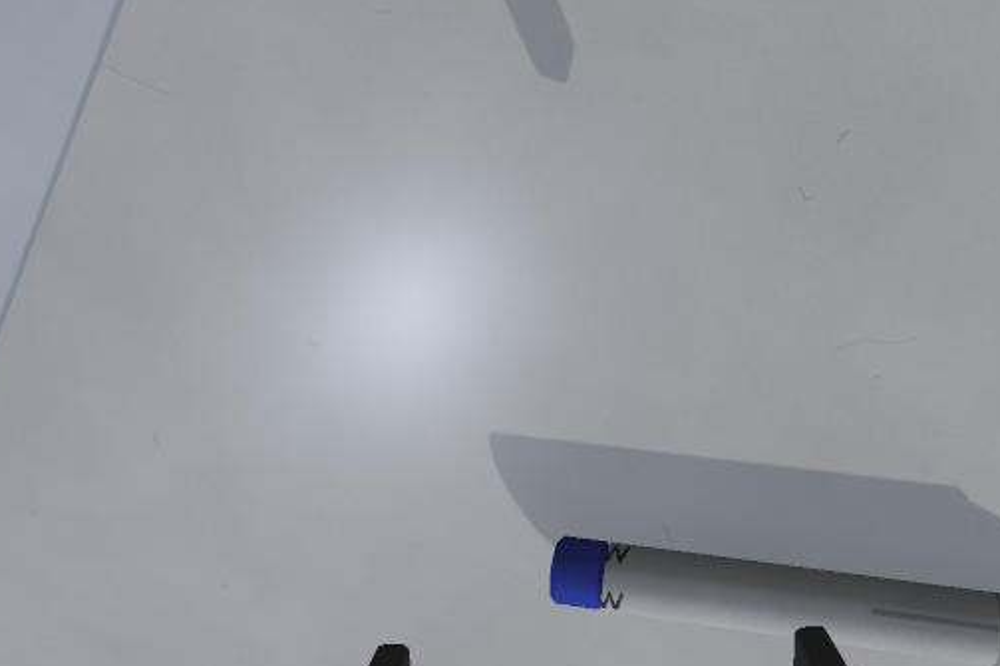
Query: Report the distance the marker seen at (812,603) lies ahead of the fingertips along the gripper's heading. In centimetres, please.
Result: 2.8 centimetres
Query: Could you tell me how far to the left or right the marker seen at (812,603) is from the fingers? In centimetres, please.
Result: right: 3.8 centimetres
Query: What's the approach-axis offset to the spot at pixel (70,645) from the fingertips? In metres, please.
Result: 0.081 metres
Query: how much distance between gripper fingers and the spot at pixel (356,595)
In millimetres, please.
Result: 85 millimetres
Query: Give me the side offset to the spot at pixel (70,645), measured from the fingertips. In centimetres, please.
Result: left: 12.6 centimetres
